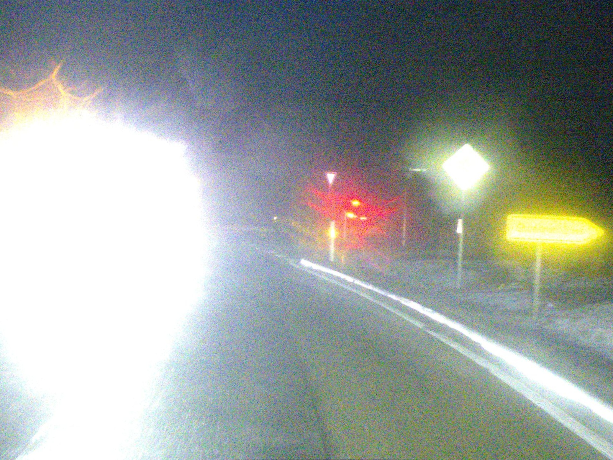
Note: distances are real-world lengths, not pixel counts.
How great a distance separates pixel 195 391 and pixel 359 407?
1.55 meters

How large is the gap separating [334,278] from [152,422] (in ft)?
61.1

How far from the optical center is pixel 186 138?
77087 millimetres

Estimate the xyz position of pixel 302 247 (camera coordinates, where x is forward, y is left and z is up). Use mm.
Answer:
(33189, 97, -442)

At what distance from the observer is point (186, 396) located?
10.7m

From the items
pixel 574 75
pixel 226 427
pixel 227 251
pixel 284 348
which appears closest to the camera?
pixel 226 427

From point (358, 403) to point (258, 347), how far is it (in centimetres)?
400

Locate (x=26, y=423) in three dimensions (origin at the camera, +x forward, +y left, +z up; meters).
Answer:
(9.44, 2.01, -1.38)

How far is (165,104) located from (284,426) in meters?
68.6

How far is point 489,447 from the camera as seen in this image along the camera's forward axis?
858 cm

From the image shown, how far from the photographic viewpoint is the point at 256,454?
817 cm

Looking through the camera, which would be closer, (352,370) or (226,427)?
(226,427)

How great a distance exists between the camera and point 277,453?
323 inches

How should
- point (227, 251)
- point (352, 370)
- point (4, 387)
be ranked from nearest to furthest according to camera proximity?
point (4, 387) → point (352, 370) → point (227, 251)

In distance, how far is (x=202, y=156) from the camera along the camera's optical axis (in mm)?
77156

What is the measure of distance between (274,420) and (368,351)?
4842 mm

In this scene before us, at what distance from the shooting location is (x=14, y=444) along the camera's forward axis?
334 inches

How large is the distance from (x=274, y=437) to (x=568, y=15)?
15.6 m

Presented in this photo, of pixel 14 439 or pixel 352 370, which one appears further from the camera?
pixel 352 370

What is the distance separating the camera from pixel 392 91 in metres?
23.3

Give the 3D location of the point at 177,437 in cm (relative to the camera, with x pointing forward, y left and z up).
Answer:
(895, 88, -140)

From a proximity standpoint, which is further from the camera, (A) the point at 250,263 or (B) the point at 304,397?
(A) the point at 250,263

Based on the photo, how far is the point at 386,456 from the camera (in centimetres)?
821
